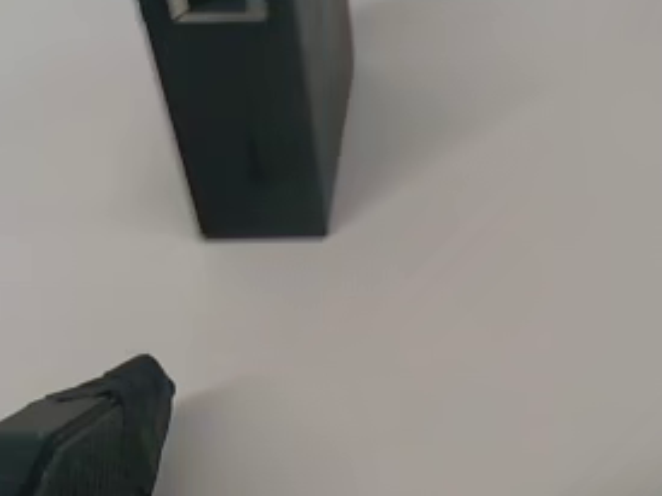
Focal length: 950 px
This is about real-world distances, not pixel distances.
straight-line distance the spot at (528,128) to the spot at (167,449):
71 mm.
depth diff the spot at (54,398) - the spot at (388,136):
-56 mm.
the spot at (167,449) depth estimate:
108 mm.
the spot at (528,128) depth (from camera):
141 mm.
